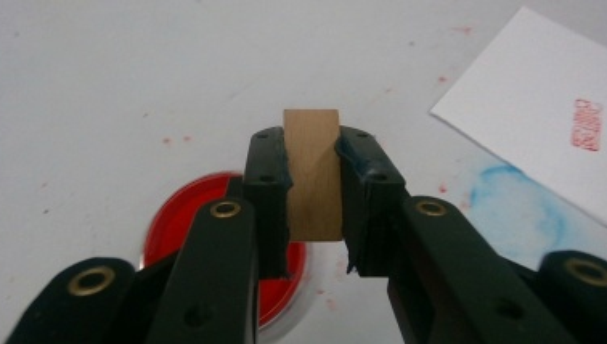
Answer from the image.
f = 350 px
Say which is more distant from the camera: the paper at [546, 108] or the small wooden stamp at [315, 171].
paper

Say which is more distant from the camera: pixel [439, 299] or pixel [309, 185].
pixel [309, 185]

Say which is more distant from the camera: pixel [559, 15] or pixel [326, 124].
pixel [559, 15]

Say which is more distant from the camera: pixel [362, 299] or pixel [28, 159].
pixel [28, 159]

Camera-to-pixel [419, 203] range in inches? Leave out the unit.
3.2

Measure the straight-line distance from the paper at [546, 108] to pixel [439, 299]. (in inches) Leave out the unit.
7.6

